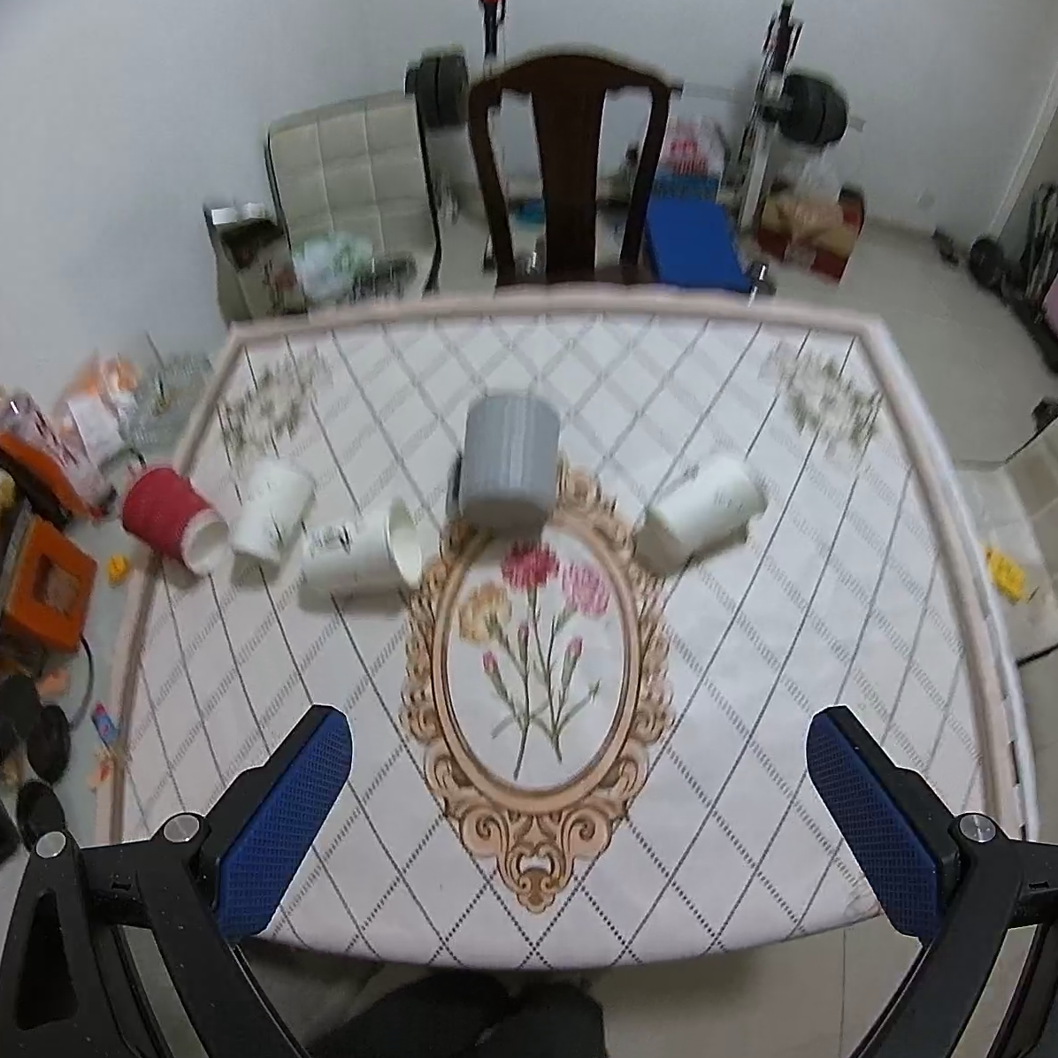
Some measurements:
If you nudge a selection box from the grey mug at <509, 467> to the white cup at <274, 511> on this image using arrow keys, do you press left or right?
Answer:
left
Which side should I shove the red ribbed cup at <165, 520> from, left or right, so it slides out of the frame across the closer side edge?
Answer:
right
A tool is carried from the white cup at <274, 511> straight over to the dark wooden chair at <566, 157>. Does it head left or right in the picture?
Answer:
right
